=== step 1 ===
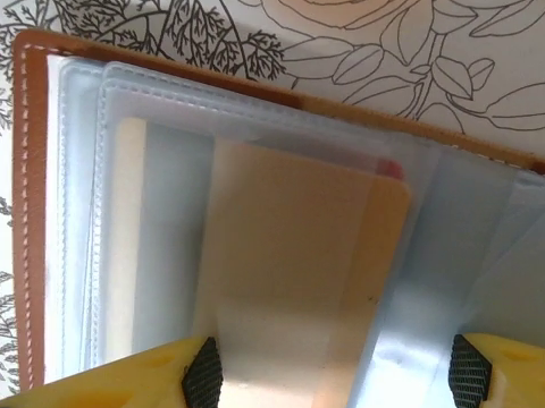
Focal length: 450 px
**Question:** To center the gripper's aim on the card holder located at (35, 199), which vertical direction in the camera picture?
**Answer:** Up.

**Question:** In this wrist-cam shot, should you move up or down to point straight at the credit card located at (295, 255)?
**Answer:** Up.

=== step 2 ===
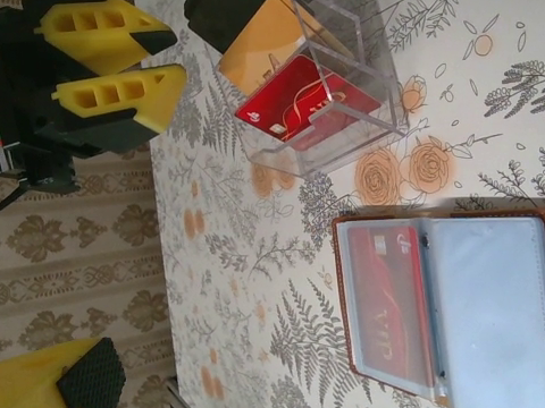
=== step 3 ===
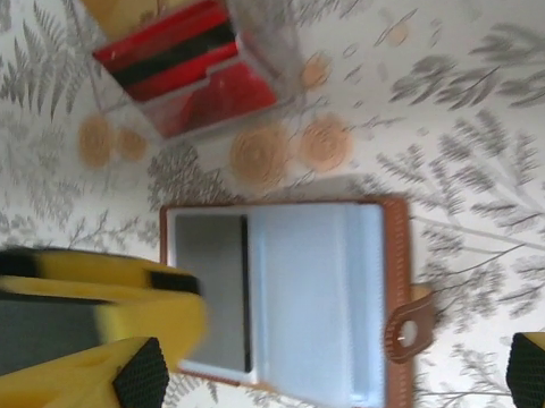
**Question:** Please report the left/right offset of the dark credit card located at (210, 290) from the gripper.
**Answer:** 6.9 cm to the left.

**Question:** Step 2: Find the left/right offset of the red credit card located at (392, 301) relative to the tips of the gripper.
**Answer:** 3.3 cm to the right.

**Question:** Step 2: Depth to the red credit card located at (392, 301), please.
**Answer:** 24.6 cm.

